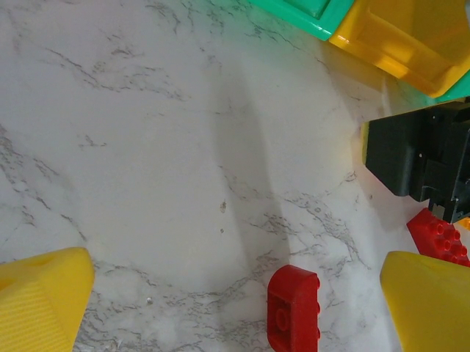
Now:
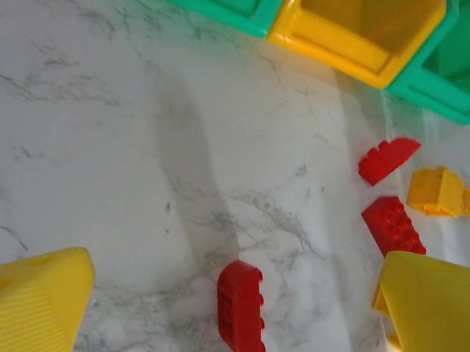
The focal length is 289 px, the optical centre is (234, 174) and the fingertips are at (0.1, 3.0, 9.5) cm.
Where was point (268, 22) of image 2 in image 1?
[334, 24]
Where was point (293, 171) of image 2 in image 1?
[343, 177]
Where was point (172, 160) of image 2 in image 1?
[229, 158]
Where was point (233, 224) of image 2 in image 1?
[285, 227]
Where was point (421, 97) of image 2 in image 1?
out of view
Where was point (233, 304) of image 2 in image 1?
[292, 309]
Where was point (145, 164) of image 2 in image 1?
[203, 160]
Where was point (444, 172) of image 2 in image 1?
out of view
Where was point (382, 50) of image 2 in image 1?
[442, 58]
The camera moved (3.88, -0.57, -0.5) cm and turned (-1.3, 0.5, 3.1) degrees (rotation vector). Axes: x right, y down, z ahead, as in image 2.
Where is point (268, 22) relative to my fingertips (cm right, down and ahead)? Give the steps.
Match in image 1: (334, 24)
Lens distortion: small
With the camera's turn undone = (334, 24) rotated by (1.3, -0.5, -3.1) degrees = (324, 11)
Disparity in x = 324 - 268 = 56 px
Pixels from centre = 324 - 234 = 90 px
Depth = (focal length · move right - pixels from centre · move ahead) / disparity = (289 · 3.88 - 90 · (-0.5)) / 56 = (1121.32 - (-45)) / 56 = 1166.32 / 56 = 20.8 cm
Right of the camera ≈ 2.5 cm
Down from the camera ≈ -11.2 cm
From the fingertips = (right, down, depth) - fingertips = (2.5, -11.2, 20.8) - (0.1, 3.0, 9.5) = (2.4, -14.2, 11.3) cm
If I closed now, would that point be between the fingertips? no
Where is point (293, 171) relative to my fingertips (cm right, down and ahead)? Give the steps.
Match in image 1: (343, 177)
Lens distortion: small
With the camera's turn undone = (343, 177) rotated by (1.3, -0.5, -3.1) degrees = (340, 165)
Disparity in x = 340 - 293 = 47 px
Pixels from centre = 340 - 234 = 106 px
Depth = (focal length · move right - pixels from centre · move ahead) / disparity = (289 · 3.88 - 106 · (-0.5)) / 47 = (1121.32 - (-53)) / 47 = 1174.32 / 47 = 25.0 cm
Right of the camera = (x - centre x) · depth / focal length = (293 - 234) · 25.0 / 289 = 5.1 cm
Down from the camera = (y - centre y) · depth / focal length = (171 - 174) · 25.0 / 289 = -0.3 cm
From the fingertips = (right, down, depth) - fingertips = (5.1, -0.3, 25.0) - (0.1, 3.0, 9.5) = (5.0, -3.3, 15.5) cm
If I closed now, would that point be between the fingertips? no
